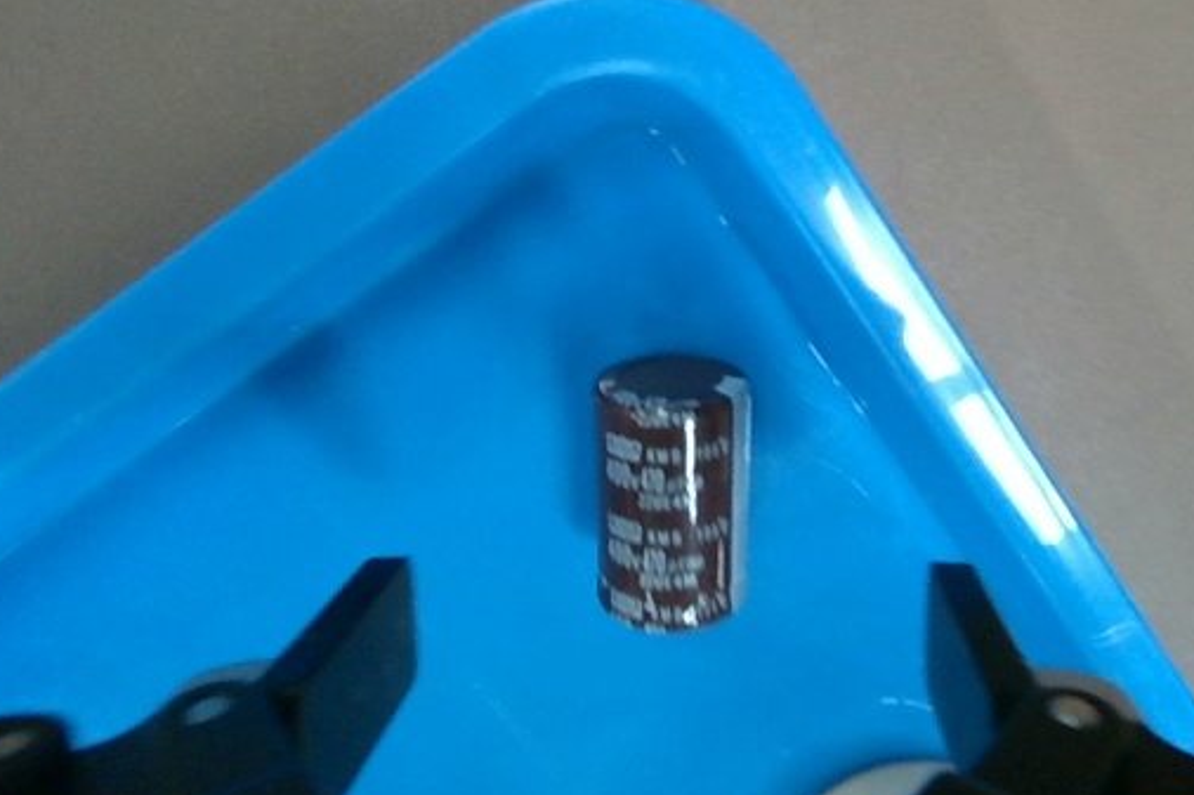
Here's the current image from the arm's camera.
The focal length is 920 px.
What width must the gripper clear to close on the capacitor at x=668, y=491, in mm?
28 mm

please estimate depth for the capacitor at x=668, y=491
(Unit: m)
0.166 m

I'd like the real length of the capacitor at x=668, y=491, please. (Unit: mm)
52 mm

